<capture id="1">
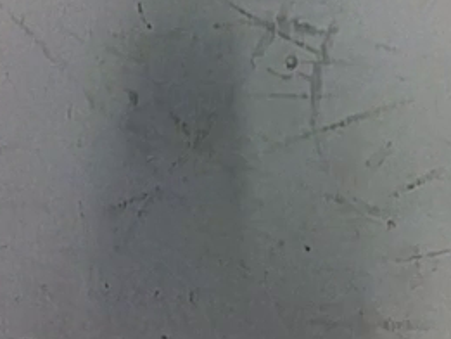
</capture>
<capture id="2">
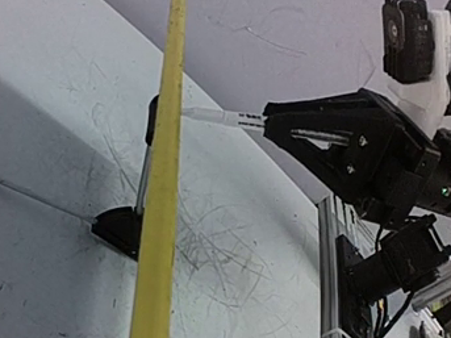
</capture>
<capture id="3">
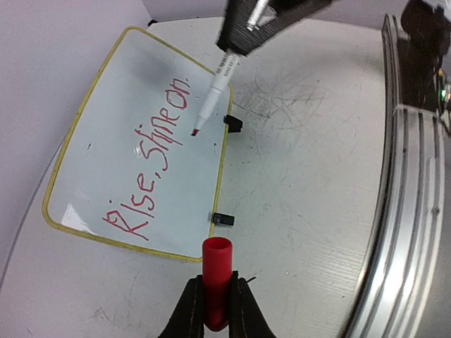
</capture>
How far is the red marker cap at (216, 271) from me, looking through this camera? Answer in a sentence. From where the picture was taken, the red marker cap at (216, 271) is about 3.2 in away.
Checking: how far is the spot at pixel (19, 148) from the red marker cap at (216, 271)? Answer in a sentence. The vector from the spot at pixel (19, 148) to the red marker cap at (216, 271) has a length of 25.9 in.
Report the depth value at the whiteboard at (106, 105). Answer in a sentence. The camera is separated from the whiteboard at (106, 105) by 10.3 in.
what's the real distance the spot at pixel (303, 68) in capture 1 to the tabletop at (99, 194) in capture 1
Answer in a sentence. The distance separating the spot at pixel (303, 68) in capture 1 and the tabletop at (99, 194) in capture 1 is roughly 3.2 in.
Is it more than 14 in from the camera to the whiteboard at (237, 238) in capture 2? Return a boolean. true
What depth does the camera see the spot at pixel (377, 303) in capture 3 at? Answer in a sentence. The camera is separated from the spot at pixel (377, 303) in capture 3 by 8.6 in.
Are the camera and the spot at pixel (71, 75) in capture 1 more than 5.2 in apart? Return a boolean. true
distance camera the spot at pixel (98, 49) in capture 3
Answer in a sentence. The distance between the camera and the spot at pixel (98, 49) in capture 3 comes out to 23.8 in.
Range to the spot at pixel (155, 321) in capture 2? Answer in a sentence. The camera depth at the spot at pixel (155, 321) in capture 2 is 2.6 in.
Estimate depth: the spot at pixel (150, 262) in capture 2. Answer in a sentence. The distance from the camera to the spot at pixel (150, 262) in capture 2 is 2.9 in.
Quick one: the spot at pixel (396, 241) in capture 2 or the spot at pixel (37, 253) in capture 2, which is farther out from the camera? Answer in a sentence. Checking the spot at pixel (37, 253) in capture 2 against the spot at pixel (396, 241) in capture 2, the farther from the camera turns out to be the spot at pixel (396, 241) in capture 2.
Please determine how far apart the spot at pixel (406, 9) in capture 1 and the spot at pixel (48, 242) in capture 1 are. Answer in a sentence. Going straight from the spot at pixel (406, 9) in capture 1 to the spot at pixel (48, 242) in capture 1 covers 6.0 in.
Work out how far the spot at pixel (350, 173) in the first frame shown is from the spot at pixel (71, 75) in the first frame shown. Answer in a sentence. Measured in 3D, the distance from the spot at pixel (350, 173) in the first frame shown to the spot at pixel (71, 75) in the first frame shown is 4.3 in.
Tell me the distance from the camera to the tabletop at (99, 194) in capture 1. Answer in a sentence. Along the camera's viewing axis, the tabletop at (99, 194) in capture 1 is 7.9 in out.
